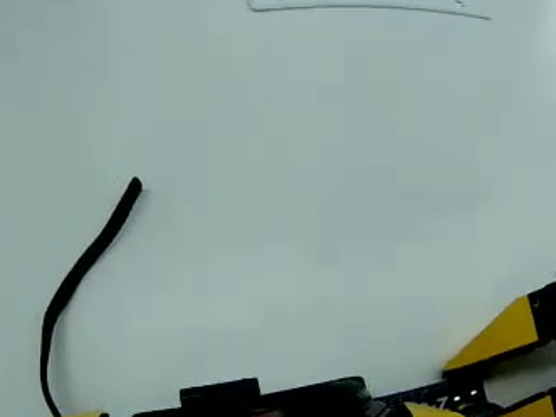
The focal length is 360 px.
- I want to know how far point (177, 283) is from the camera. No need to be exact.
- 17 cm
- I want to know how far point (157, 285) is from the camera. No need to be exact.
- 16 cm
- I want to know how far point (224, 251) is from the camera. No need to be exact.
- 17 cm
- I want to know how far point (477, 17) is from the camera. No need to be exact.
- 34 cm
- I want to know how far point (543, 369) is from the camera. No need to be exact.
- 14 cm
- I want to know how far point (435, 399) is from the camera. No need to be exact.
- 13 cm
